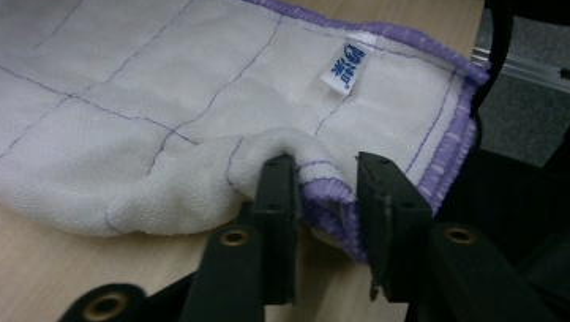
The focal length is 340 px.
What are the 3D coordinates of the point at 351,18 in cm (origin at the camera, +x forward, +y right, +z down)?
(18.0, 3.5, -7.6)

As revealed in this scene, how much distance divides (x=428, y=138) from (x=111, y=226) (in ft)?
0.329

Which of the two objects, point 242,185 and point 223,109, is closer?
point 242,185

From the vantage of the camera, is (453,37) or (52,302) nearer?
(52,302)

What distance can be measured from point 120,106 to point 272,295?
0.091m

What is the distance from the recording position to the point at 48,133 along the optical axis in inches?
4.27

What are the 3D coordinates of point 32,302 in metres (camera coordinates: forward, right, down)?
(0.105, -0.075, 0.042)

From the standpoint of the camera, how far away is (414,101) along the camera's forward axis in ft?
0.397

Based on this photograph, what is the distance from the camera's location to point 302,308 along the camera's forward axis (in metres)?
0.107

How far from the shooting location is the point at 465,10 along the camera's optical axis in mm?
187

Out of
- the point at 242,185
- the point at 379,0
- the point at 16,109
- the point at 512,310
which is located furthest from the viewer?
the point at 379,0

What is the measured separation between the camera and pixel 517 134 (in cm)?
78.4

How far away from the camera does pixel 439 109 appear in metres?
0.119

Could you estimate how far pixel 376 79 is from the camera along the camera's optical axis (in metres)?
0.129

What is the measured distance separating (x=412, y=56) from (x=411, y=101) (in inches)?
0.94

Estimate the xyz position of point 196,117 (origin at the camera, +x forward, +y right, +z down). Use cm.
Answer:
(12.3, -3.1, -1.5)

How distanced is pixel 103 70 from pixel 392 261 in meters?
0.137

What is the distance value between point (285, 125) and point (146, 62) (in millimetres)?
77

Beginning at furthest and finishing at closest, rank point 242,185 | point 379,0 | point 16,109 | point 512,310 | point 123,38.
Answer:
point 379,0, point 123,38, point 16,109, point 242,185, point 512,310

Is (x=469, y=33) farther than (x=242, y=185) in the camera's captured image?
Yes

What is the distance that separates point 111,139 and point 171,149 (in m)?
0.018

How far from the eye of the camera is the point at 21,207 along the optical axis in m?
0.105

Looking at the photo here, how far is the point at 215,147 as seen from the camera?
0.101 m
